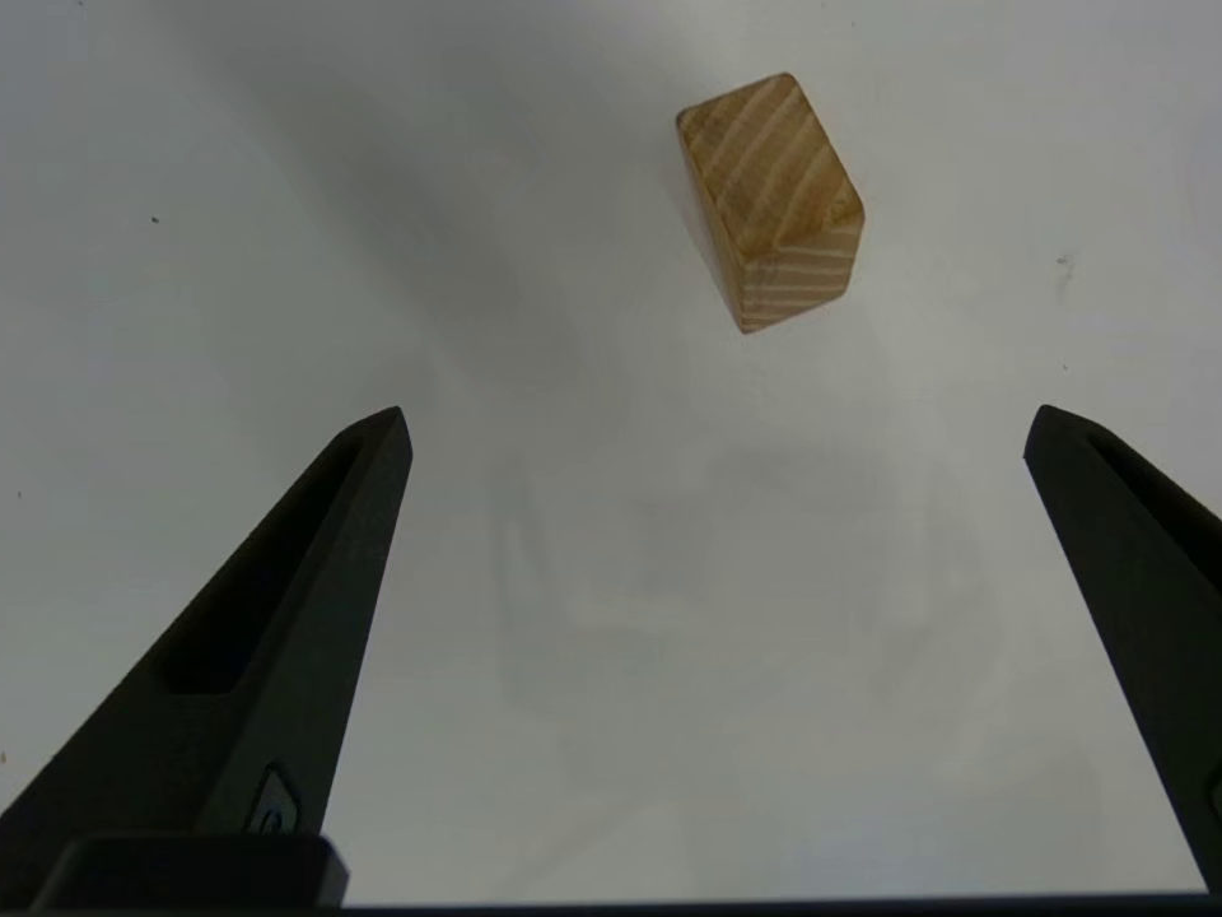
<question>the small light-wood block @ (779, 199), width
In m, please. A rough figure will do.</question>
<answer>0.03 meters.</answer>
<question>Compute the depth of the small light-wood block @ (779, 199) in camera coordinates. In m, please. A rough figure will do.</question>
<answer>0.15 meters.</answer>
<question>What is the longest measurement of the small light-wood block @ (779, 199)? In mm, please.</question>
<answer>47 millimeters.</answer>
